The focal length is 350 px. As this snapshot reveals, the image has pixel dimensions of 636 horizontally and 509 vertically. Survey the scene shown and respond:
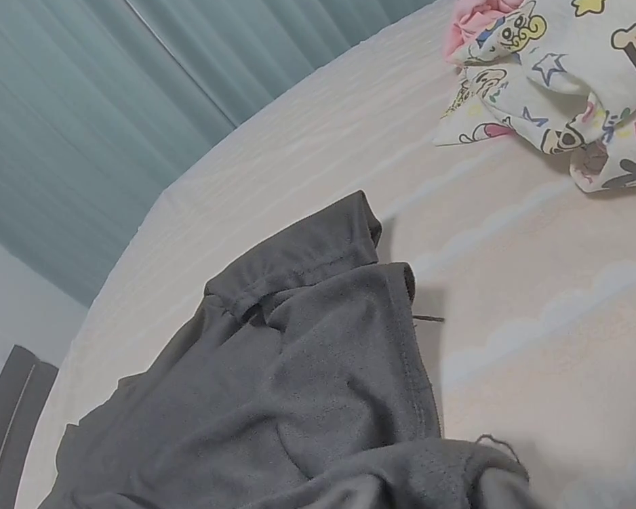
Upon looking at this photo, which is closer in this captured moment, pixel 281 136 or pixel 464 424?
pixel 464 424

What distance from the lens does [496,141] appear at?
0.810ft

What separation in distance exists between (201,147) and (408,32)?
1.173 meters

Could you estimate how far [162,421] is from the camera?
23.8 cm

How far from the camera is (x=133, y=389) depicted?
32.9 cm

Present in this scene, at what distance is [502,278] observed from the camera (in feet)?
0.538

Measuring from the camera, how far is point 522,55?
0.629ft

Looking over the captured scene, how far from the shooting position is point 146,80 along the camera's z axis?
1.458 metres

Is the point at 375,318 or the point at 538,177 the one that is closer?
the point at 375,318

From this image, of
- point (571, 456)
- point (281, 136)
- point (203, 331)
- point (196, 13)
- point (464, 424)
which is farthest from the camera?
point (196, 13)

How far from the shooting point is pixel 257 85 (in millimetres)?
1477

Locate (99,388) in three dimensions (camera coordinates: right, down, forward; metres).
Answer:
(-0.335, 0.183, 0.482)

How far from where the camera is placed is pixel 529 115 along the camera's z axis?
0.181 m

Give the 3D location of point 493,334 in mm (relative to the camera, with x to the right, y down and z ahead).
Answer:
(81, 37, 147)

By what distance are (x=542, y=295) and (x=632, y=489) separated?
0.310ft

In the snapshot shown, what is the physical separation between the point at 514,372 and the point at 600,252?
7.5 cm

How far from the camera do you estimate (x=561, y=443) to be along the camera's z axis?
9.6cm

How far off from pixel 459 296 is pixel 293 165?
375mm

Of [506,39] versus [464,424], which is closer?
[464,424]

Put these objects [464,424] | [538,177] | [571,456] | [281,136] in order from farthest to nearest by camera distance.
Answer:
[281,136] → [538,177] → [464,424] → [571,456]

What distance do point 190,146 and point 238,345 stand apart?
1592 mm

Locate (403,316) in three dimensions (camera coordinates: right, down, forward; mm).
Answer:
(38, 27, 152)

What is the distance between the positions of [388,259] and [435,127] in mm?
167
